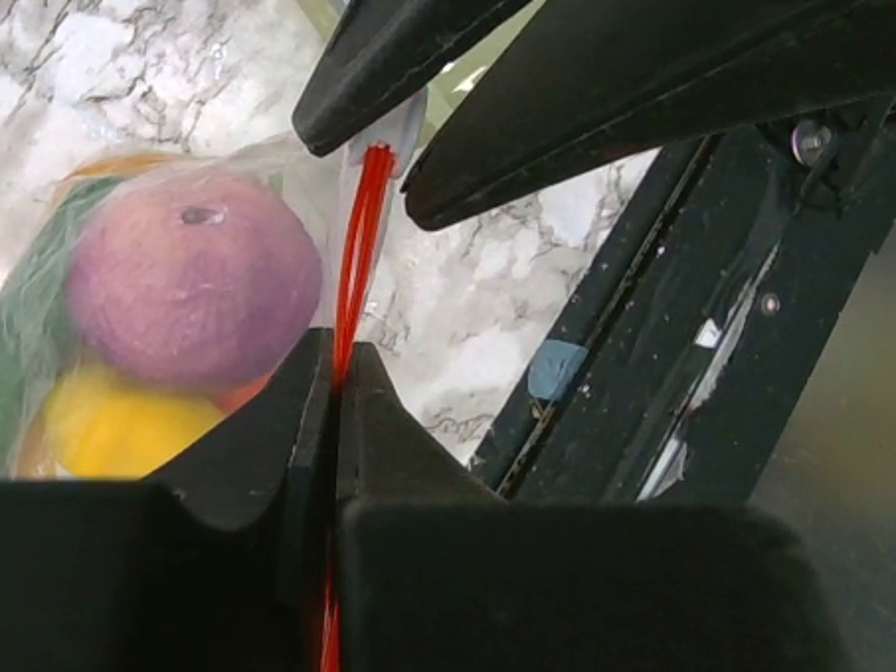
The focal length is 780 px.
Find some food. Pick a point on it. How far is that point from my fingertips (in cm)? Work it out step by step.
Where the fingertips would meet: at (335, 362), depth: about 14.9 cm
Food: at (194, 273), depth: about 20.8 cm
Forward = object depth - fingertip depth = 20.8 - 14.9 = 5.9 cm
Right of the fingertips: about -4.0 cm
Down from the fingertips: about -1.6 cm
Distance = sqrt(forward^2 + right^2 + down^2) = sqrt(5.9^2 + (-4.0)^2 + (-1.6)^2) = 7.3 cm
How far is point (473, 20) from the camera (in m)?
0.09
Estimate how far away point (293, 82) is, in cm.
36.9
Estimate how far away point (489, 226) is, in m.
0.39
